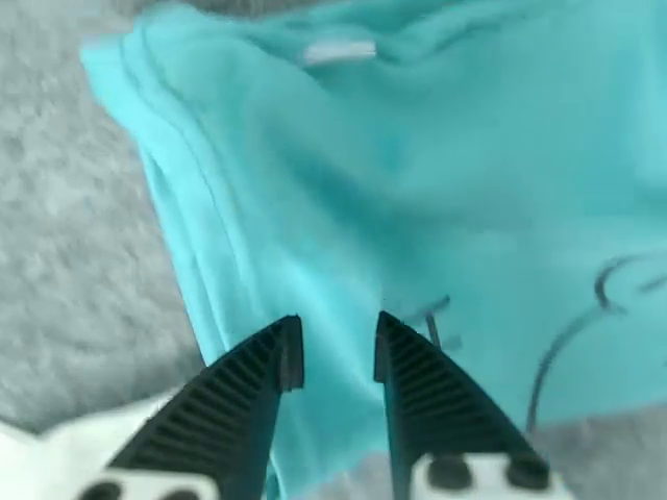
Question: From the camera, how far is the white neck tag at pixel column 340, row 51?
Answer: Depth: 12.5 centimetres.

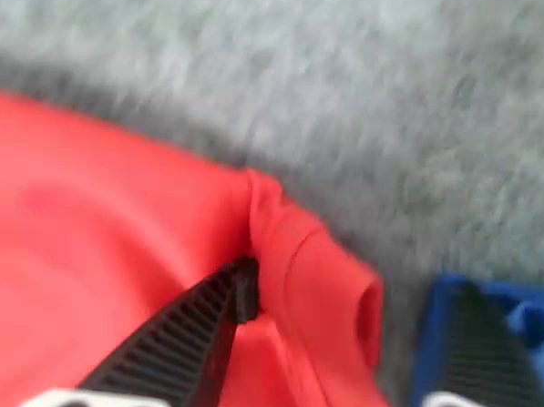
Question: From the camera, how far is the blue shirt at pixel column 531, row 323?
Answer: Depth: 10.9 centimetres.

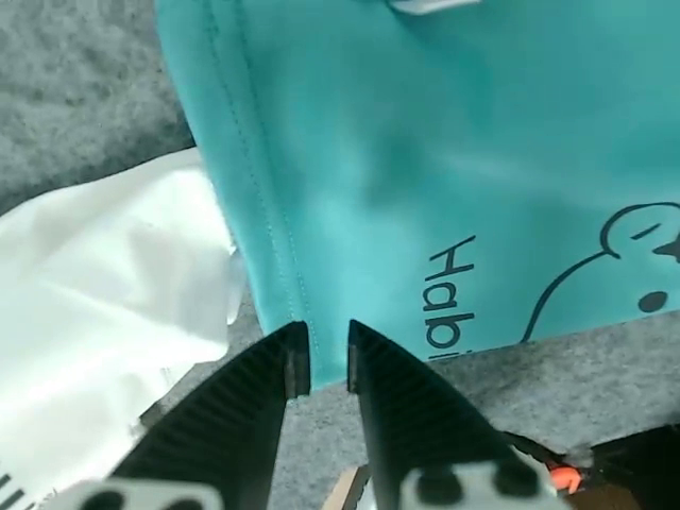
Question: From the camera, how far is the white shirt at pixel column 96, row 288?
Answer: Depth: 12.4 centimetres.

